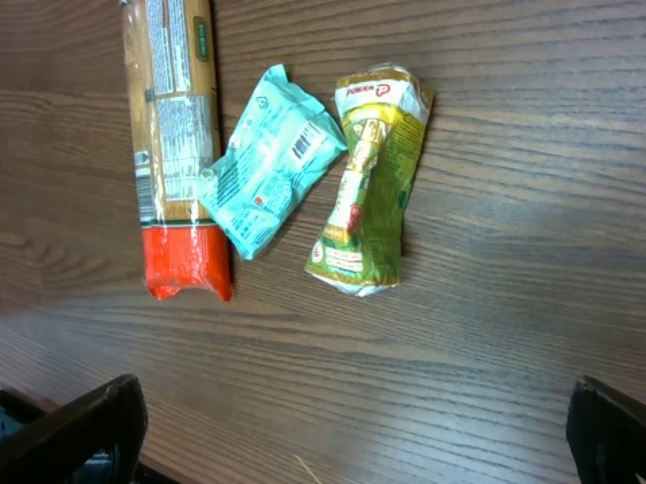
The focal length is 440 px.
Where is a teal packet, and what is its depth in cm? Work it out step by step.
Pixel: (287, 141)
Opposite edges: (215, 219), (314, 100)
Span in pixels = √((314 − 215)² + (219 − 100)²) = 155 px
Physical span ≈ 11.1 cm
Depth = focal length × physical span / span in pixels = 440 × 11.1 / 155 = 31.5 cm
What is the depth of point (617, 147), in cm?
24.6
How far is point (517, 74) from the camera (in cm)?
26.3
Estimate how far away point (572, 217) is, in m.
0.259
